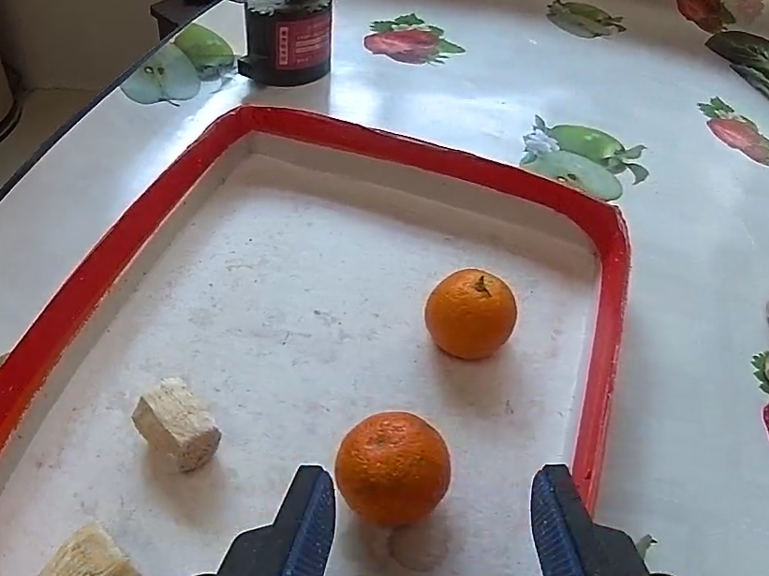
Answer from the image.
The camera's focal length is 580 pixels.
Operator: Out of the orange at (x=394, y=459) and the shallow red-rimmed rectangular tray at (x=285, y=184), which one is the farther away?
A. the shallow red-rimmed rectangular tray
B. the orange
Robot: A.
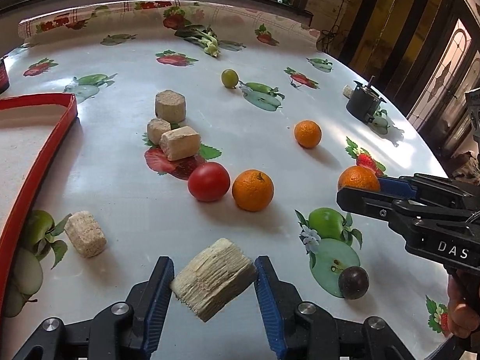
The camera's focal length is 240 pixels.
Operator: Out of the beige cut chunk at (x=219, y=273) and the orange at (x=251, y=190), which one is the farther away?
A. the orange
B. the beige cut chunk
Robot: A.
